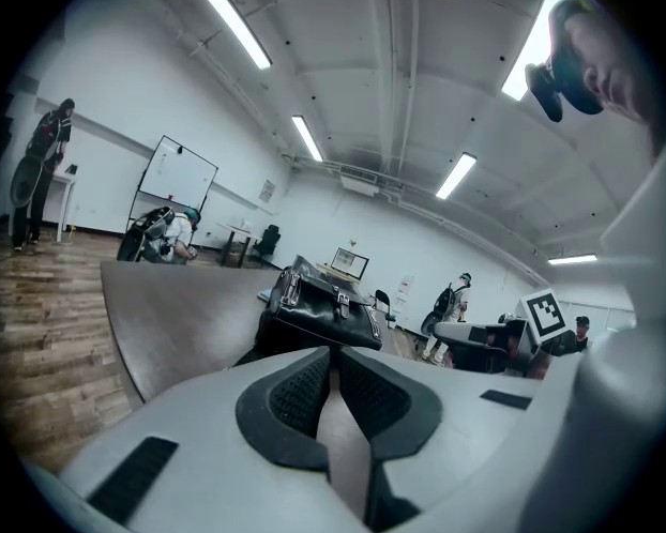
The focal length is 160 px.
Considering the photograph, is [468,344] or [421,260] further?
[421,260]

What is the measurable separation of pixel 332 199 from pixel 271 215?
1.938 metres

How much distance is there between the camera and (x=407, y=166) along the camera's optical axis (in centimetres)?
322.1

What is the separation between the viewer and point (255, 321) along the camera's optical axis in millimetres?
402

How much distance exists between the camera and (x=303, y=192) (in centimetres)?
467.4

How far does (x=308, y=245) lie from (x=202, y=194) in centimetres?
284.6

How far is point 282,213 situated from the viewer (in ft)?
15.657

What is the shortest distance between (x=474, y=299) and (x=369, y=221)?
11.784 feet

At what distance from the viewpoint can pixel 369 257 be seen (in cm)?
417.9

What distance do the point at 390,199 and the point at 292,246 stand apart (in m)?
2.934

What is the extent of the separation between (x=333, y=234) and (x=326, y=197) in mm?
1175

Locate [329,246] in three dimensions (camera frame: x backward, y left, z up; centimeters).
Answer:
(-440.4, 10.3, 54.4)

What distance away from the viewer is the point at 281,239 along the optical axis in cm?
471.6

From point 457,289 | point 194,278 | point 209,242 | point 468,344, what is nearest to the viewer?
point 468,344

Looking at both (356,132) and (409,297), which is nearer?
(356,132)

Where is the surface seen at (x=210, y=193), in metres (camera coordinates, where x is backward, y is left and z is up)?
(-2.678, 2.489, 1.495)

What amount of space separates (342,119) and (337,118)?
0.299 feet

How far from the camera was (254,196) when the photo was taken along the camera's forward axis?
3782 millimetres

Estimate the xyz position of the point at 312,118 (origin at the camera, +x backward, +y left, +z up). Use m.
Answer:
(-2.621, 0.433, 3.036)

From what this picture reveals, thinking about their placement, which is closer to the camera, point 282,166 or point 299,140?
point 299,140

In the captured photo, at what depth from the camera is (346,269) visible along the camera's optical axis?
11.227 ft

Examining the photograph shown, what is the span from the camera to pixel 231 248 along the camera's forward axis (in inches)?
138.14

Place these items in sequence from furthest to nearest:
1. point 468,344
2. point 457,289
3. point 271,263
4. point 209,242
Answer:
point 271,263, point 209,242, point 457,289, point 468,344
